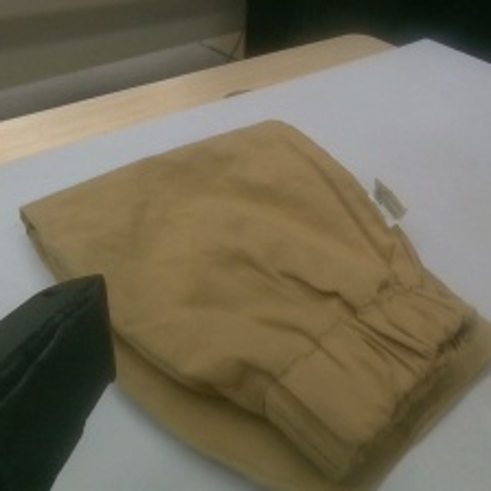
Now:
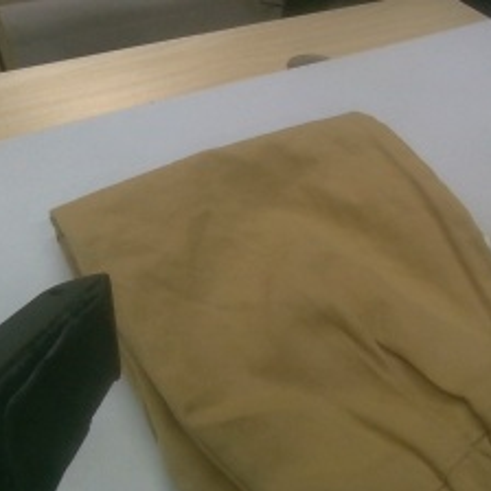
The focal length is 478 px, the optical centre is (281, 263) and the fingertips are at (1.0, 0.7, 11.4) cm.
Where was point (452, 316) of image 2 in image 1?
[342, 251]
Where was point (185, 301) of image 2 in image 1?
[127, 260]
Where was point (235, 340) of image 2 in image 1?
[167, 283]
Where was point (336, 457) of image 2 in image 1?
[237, 339]
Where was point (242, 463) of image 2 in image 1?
[165, 352]
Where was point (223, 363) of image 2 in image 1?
[157, 297]
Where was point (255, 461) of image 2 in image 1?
[176, 350]
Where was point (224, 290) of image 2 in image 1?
[160, 251]
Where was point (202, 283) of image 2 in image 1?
[142, 248]
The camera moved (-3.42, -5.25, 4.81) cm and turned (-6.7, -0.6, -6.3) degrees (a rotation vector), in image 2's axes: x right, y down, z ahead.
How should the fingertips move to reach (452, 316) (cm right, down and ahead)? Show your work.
Same point in image 1: (342, 251)
Lens distortion: small
With the camera's turn undone = (342, 251) rotated by (6.7, 0.6, 6.3) degrees = (352, 202)
Shift in y = 202 - 316 = -114 px
Pixels from centre = 202 - 263 = -61 px
Depth = (focal length * move down - pixels from centre * move ahead) / shift = (478 * (-5.25) - (-61) * 4.81) / (-114) = (-2509.5 - (-293.41)) / (-114) = -2216.09 / (-114) = 19.4 cm
Right of the camera = (x - centre x) * depth / focal length = (452 - 281) * 19.4 / 478 = 6.9 cm
Down from the camera = (y - centre y) * depth / focal length = (316 - 263) * 19.4 / 478 = 2.2 cm
Offset = (right, down, depth) - fingertips = (6.9, 2.2, 19.4) - (1.0, 0.7, 11.4) = (5.9, 1.5, 8.0) cm
Between the fingers? no
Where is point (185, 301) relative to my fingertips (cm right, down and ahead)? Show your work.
Same point in image 1: (127, 260)
Lens distortion: small
With the camera's turn undone = (127, 260) rotated by (6.7, 0.6, 6.3) degrees = (135, 187)
Shift in y = 187 - 301 = -114 px
Pixels from centre = 187 - 263 = -76 px
Depth = (focal length * move down - pixels from centre * move ahead) / shift = (478 * (-5.25) - (-76) * 4.81) / (-114) = (-2509.5 - (-365.56)) / (-114) = -2143.94 / (-114) = 18.8 cm
Right of the camera = (x - centre x) * depth / focal length = (185 - 281) * 18.8 / 478 = -3.8 cm
Down from the camera = (y - centre y) * depth / focal length = (301 - 263) * 18.8 / 478 = 1.5 cm
Offset = (right, down, depth) - fingertips = (-3.8, 1.5, 18.8) - (1.0, 0.7, 11.4) = (-4.8, 0.8, 7.4) cm
Between the fingers? no
